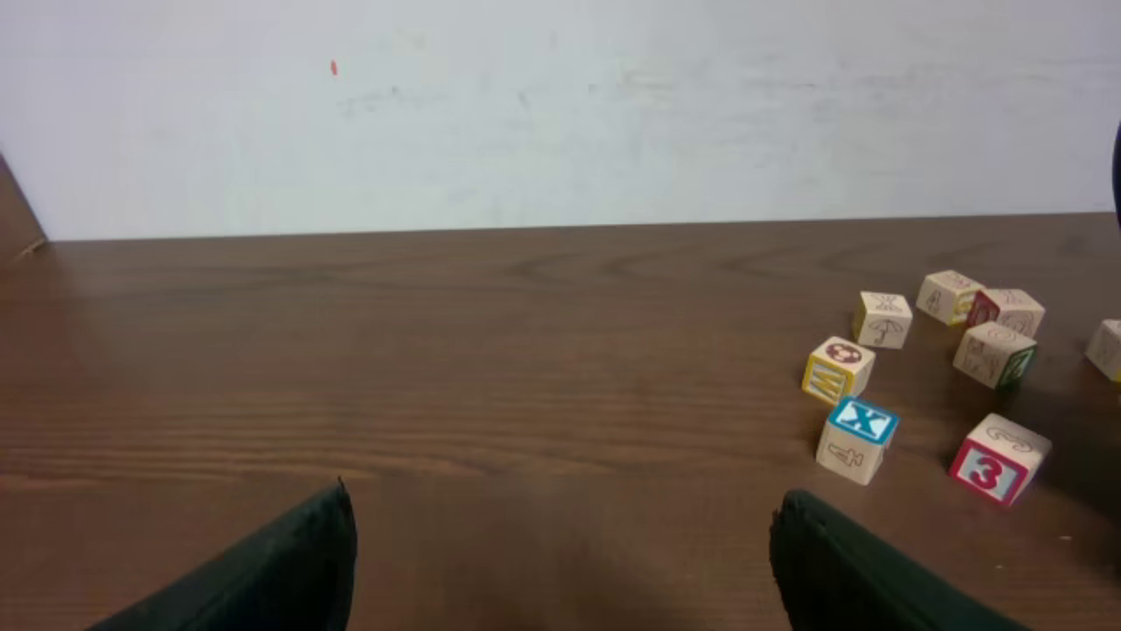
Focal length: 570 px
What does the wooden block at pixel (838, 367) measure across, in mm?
36

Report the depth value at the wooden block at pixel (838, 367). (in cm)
34

